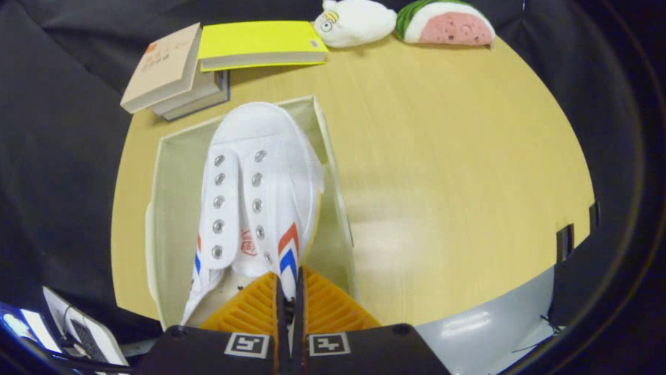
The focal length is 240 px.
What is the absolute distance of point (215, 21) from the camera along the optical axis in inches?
17.57

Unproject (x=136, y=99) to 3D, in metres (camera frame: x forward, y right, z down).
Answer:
(0.295, -0.358, -0.186)

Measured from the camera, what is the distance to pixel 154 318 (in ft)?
0.930

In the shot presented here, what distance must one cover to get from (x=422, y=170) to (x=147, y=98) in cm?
50.3

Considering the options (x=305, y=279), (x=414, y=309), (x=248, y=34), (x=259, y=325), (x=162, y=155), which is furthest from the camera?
(x=248, y=34)

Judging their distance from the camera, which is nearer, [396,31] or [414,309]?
[414,309]

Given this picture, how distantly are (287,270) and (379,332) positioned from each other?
2.62 inches

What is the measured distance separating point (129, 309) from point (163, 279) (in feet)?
1.088

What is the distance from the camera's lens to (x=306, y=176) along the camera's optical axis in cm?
13.6

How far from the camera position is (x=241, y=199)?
0.443ft

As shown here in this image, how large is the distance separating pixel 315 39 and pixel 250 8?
279 mm

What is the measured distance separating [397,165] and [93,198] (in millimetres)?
886

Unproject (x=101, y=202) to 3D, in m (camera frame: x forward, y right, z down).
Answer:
(0.501, -0.757, 0.079)

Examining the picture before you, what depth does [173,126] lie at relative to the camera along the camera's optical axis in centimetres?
41.6

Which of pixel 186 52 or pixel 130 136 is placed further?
pixel 130 136

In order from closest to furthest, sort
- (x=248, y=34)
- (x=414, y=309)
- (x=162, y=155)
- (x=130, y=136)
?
(x=162, y=155) → (x=414, y=309) → (x=248, y=34) → (x=130, y=136)

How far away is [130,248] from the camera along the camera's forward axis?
337 mm

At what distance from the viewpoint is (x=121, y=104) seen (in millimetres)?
290

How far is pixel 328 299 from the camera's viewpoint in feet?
0.334

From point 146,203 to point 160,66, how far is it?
326 millimetres

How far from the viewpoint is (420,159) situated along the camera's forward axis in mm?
361

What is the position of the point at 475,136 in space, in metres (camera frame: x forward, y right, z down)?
(0.360, 0.262, -0.097)

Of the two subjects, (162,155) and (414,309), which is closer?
(162,155)
